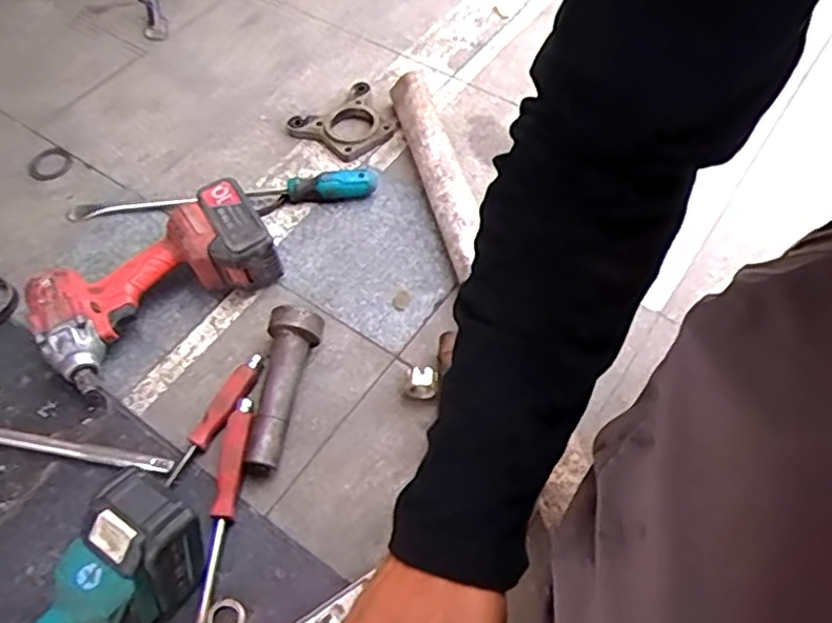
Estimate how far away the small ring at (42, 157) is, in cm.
85.2
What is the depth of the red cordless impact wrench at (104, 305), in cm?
70.1
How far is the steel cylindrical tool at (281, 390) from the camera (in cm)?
64.3
